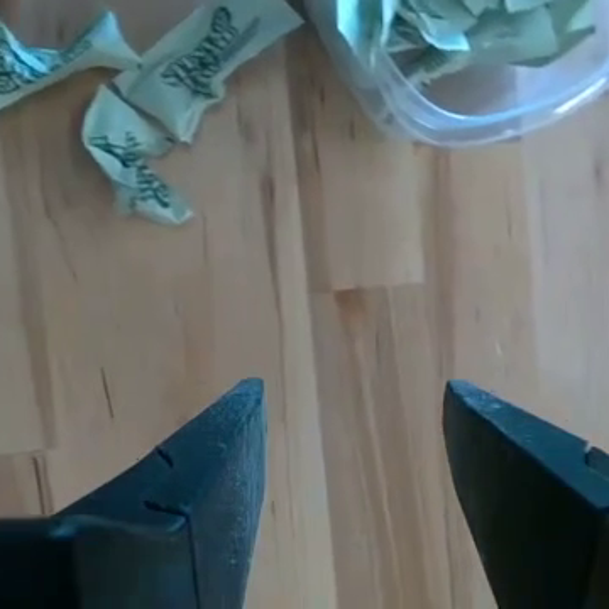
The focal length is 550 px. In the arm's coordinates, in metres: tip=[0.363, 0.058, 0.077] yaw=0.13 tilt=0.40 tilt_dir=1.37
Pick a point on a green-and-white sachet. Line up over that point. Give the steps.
Green-and-white sachet: pixel (2, 68)
Where the gripper would land: (302, 363)
Gap right in the picture ≈ -0.096 m
Gap up in the picture ≈ 0.092 m
Picture right, in the arm's axes = (cos(yaw), sin(yaw)) = (cos(0.13), sin(0.13)) = (0.992, 0.130)
Picture up, in the arm's axes = (-sin(yaw), cos(yaw)) = (-0.130, 0.992)
Move = gap right * picture right + gap up * picture up = -0.096 * (0.992, 0.130) + 0.092 * (-0.130, 0.992) = (-0.107, 0.079) m
Target = tip + move = (0.363, 0.058) + (-0.107, 0.079) = (0.256, 0.137) m
Length of the move = sqrt((-0.107)^2 + 0.079^2) = 0.133 m
Lined up to begin with (within 0.02 m)? 0.133 >= 0.02, so no
